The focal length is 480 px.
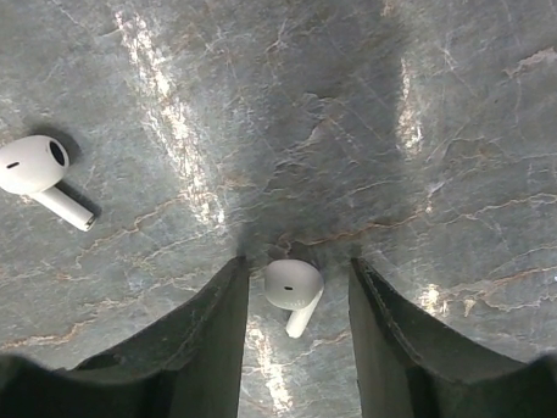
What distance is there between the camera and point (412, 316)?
0.10 m

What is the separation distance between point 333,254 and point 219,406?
0.07 meters

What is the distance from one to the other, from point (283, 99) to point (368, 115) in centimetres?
2.3

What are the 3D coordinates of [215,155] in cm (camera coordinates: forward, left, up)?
(13.6, 1.8, 1.5)

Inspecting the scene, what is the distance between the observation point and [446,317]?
0.16m

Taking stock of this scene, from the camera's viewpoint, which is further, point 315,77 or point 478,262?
point 478,262

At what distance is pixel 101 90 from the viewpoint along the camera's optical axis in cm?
12.9

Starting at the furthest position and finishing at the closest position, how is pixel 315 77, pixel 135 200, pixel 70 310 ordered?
pixel 70 310
pixel 135 200
pixel 315 77

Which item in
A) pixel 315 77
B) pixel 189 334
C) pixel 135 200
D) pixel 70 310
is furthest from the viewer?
pixel 70 310

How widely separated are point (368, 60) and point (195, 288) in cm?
9.0

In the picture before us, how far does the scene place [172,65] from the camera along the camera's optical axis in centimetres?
12.4

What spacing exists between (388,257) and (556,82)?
6.8 centimetres

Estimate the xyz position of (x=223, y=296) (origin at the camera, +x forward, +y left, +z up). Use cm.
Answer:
(11.0, 1.2, -2.0)

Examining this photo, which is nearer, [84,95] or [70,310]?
[84,95]

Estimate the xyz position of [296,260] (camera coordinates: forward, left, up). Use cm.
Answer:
(14.5, -0.6, -1.6)

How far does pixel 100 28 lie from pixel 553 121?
0.397 feet

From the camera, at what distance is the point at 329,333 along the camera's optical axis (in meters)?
0.16

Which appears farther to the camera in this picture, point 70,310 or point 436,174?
point 70,310

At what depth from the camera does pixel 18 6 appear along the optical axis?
12.0cm

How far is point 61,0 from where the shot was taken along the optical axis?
119 millimetres

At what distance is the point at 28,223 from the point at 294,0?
0.10 m

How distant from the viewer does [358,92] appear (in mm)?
124

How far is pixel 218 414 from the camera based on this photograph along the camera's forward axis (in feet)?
0.31
